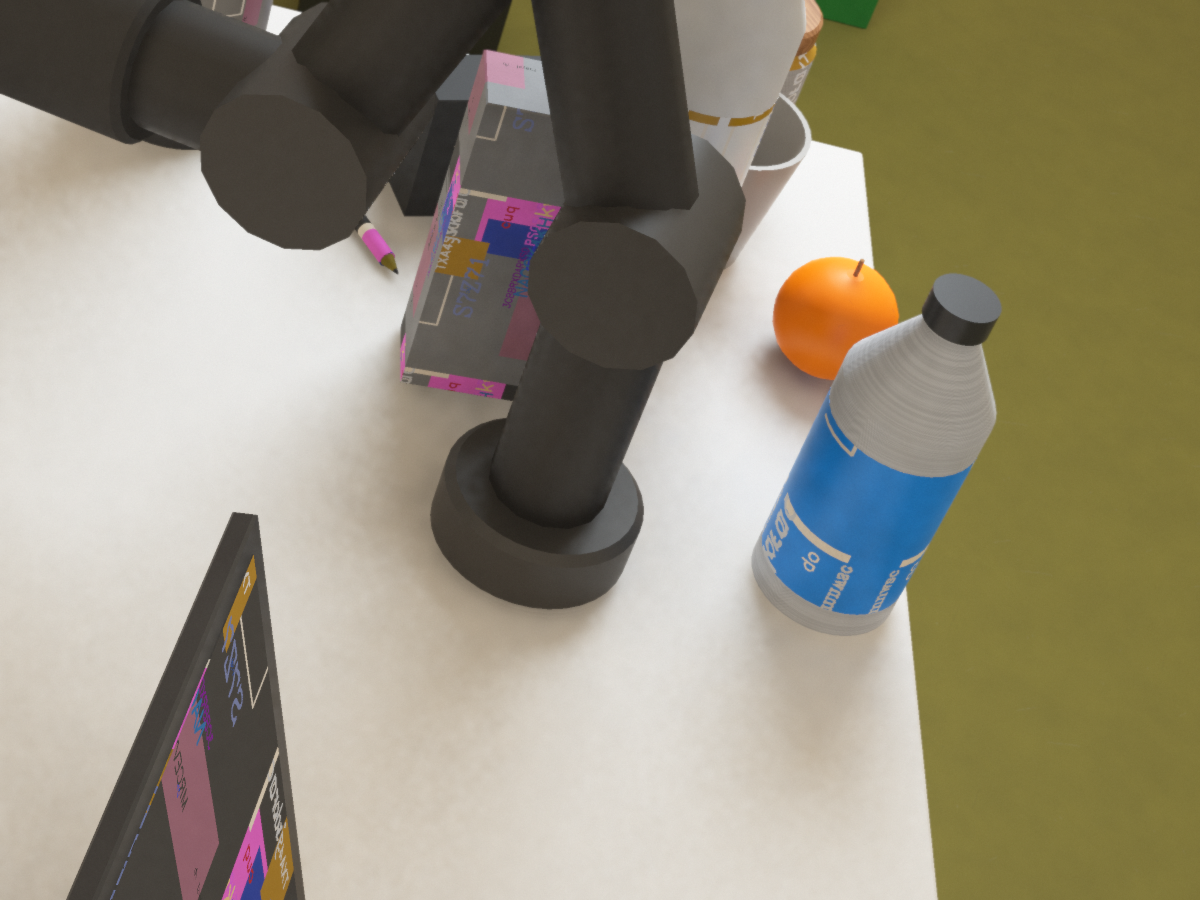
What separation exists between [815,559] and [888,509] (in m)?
0.047

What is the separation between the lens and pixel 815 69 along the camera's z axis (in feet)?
10.052

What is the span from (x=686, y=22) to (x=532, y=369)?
0.584ft

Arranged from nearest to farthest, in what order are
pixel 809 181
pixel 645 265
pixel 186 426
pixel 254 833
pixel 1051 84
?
pixel 254 833 < pixel 645 265 < pixel 186 426 < pixel 809 181 < pixel 1051 84

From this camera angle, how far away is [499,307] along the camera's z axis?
41.98 inches

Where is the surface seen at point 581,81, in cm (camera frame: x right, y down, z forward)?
(-0.7, -13.5, 86.3)

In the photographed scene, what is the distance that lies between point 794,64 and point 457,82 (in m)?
0.188

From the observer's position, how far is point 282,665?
3.140 feet

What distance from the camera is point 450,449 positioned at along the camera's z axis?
107.4 centimetres

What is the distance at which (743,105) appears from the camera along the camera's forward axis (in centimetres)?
105.4

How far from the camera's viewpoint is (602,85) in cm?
86.2

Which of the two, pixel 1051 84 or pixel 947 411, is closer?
pixel 947 411

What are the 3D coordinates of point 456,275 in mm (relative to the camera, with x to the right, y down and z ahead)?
(-64, -78, 1052)

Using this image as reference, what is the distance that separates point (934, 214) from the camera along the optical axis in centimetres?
290.5

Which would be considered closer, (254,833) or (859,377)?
(254,833)

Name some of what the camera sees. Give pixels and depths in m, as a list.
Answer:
- bottle (881, 464): 0.988 m

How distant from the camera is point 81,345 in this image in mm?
1054

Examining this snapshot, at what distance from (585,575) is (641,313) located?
14.8cm
